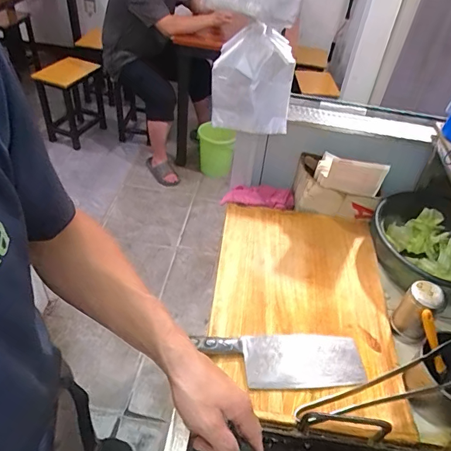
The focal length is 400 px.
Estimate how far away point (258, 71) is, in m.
0.75
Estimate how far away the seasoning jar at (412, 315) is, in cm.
71.2
